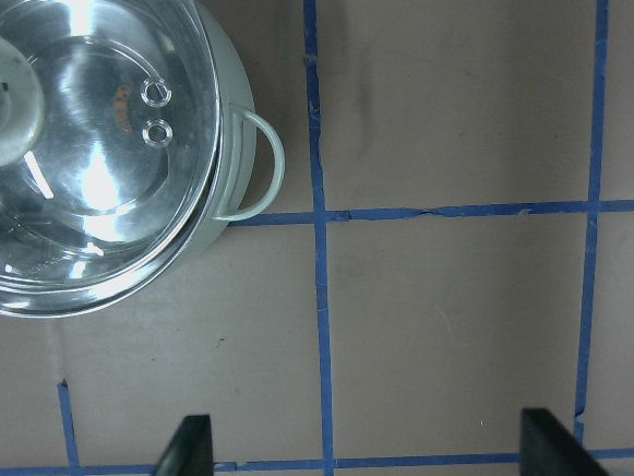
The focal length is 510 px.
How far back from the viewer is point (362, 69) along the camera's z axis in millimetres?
418

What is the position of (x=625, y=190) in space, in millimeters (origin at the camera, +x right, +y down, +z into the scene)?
(265, -41, 430)

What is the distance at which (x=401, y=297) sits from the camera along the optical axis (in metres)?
0.45

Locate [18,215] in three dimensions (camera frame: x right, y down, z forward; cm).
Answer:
(-22.4, -1.7, 38.4)

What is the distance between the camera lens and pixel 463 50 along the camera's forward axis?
41.3 cm

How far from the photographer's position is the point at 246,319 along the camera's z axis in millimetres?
460

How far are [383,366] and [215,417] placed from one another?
0.17 meters

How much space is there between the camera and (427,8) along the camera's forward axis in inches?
16.06

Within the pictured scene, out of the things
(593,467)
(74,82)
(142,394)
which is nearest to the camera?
(593,467)

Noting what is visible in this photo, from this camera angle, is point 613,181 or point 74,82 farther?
point 613,181

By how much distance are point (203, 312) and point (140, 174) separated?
0.14m

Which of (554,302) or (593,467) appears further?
(554,302)

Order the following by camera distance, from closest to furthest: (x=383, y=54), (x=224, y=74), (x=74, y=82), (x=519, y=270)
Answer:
1. (x=224, y=74)
2. (x=74, y=82)
3. (x=383, y=54)
4. (x=519, y=270)

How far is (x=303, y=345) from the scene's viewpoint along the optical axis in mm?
463

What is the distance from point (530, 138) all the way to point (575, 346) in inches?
7.61

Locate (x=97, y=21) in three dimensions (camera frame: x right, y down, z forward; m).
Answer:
(-0.156, -0.154, 0.363)

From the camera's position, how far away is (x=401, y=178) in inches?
17.06

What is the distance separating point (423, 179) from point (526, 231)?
0.10 m

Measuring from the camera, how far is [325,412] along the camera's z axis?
474mm

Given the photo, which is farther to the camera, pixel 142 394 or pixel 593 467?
pixel 142 394

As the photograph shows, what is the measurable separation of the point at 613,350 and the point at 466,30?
0.31 m

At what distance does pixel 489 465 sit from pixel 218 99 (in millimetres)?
413

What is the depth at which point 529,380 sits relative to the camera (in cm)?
46.3
